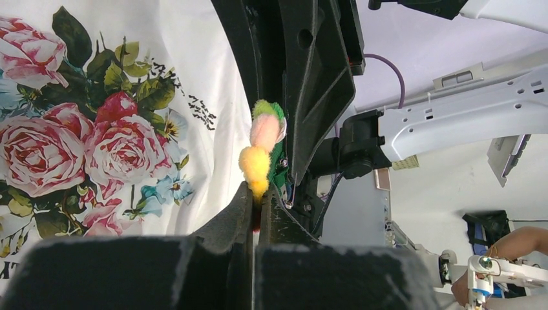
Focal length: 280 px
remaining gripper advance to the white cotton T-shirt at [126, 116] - 10.8cm.
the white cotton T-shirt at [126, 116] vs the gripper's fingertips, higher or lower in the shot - Higher.
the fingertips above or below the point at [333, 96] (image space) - Below.
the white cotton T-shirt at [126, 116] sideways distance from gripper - Left: 13.0cm.
